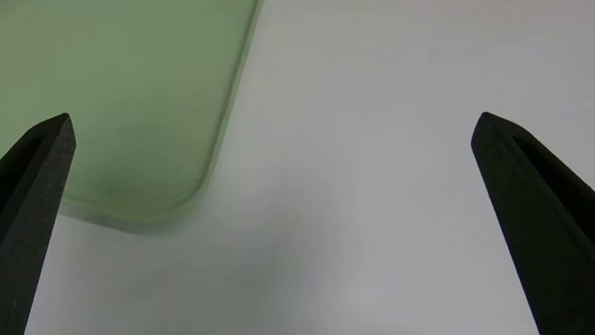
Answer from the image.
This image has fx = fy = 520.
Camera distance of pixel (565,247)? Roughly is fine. approximately 4 in
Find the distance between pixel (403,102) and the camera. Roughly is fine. approximately 12 in
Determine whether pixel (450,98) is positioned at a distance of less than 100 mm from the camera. no
